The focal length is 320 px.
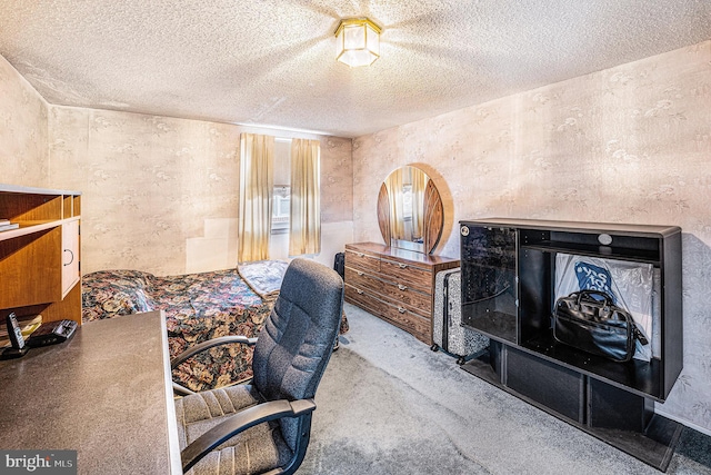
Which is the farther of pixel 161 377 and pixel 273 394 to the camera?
pixel 273 394

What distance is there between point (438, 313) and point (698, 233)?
72.2 inches

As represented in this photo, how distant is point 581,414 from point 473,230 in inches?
56.7

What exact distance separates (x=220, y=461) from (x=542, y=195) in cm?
283

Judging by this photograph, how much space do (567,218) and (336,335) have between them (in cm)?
223

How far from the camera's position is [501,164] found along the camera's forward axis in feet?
9.83

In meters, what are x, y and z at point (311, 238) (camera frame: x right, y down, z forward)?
(-0.62, 0.02, 4.59)

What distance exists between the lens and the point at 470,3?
5.12 feet

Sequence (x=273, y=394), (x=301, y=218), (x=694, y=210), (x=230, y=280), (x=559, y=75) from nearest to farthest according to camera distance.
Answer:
(x=273, y=394) → (x=694, y=210) → (x=559, y=75) → (x=230, y=280) → (x=301, y=218)

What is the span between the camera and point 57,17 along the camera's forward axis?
65.4 inches

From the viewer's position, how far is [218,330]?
2480 millimetres

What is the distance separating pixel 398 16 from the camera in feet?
5.45

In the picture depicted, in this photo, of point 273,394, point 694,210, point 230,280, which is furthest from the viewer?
point 230,280

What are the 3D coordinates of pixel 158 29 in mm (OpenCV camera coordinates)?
(-1091, -1150, 1787)

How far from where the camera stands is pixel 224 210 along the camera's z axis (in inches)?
160

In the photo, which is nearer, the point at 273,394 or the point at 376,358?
the point at 273,394

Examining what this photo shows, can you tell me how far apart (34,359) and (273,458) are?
1069mm

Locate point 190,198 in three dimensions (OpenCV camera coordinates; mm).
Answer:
(-1965, -463, 3846)

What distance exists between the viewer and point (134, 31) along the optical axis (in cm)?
181

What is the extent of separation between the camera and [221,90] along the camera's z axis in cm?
277

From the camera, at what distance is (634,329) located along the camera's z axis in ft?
6.77

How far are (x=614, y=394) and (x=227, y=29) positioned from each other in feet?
10.4

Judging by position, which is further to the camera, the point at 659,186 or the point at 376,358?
the point at 376,358
